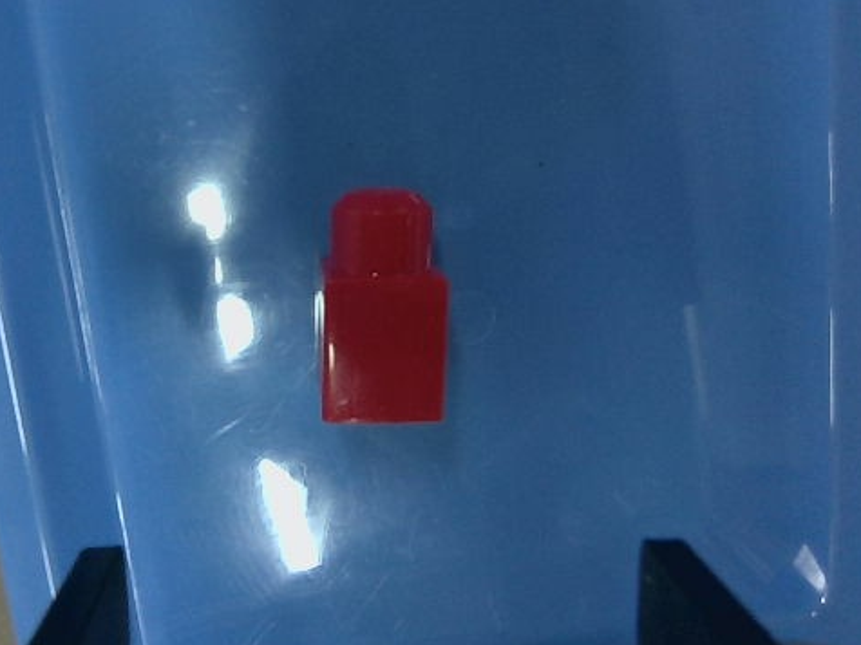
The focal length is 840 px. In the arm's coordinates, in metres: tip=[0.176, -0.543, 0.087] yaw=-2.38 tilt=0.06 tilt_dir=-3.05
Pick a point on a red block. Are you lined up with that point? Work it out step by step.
Red block: pixel (386, 299)
Spot straight below the gripper: (342, 413)
Gap right in the image ≈ 0.009 m
Gap up in the image ≈ 0.040 m
Image right, in the arm's axes = (cos(yaw), sin(yaw)) = (cos(-2.38), sin(-2.38)) = (-0.724, -0.690)
Image up, in the arm's axes = (-sin(yaw), cos(yaw)) = (0.690, -0.724)
Move = gap right * image right + gap up * image up = 0.009 * (-0.724, -0.690) + 0.040 * (0.690, -0.724) = (0.021, -0.035) m
Goal = tip + move = (0.176, -0.543) + (0.021, -0.035) = (0.197, -0.578) m
Length of the move = sqrt(0.021^2 + (-0.035)^2) = 0.041 m
Lined up (within 0.02 m)? 0.041 >= 0.02, so no
